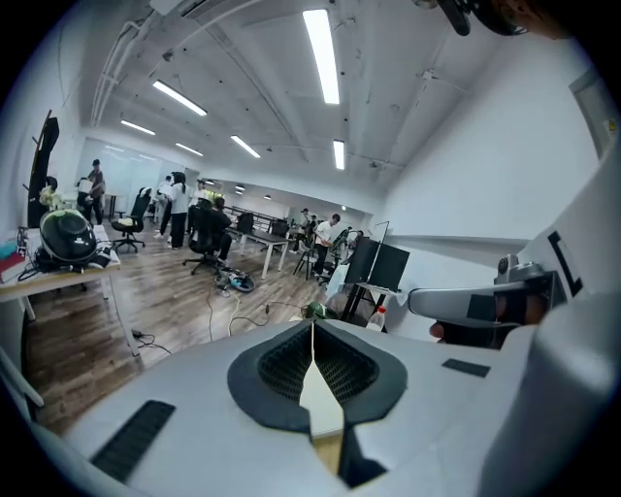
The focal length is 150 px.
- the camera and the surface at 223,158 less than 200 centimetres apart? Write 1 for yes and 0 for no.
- 0
